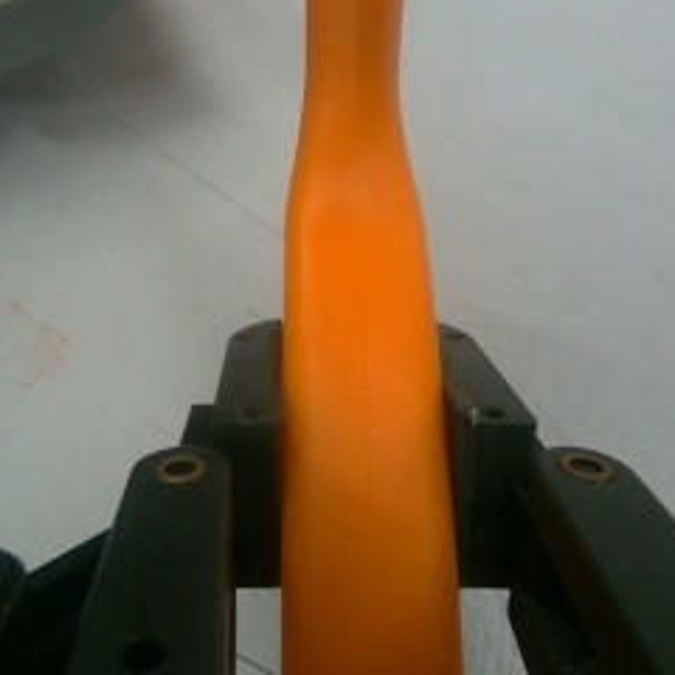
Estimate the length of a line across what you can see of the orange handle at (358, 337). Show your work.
True span: about 2.2 cm
Edges: (286, 340), (435, 335)
Span in the image = sqrt((435 - 286)^2 + (340 - 335)^2) = 149 px
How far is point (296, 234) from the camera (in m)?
0.10
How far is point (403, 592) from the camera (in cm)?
7.3
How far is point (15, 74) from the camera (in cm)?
33.7
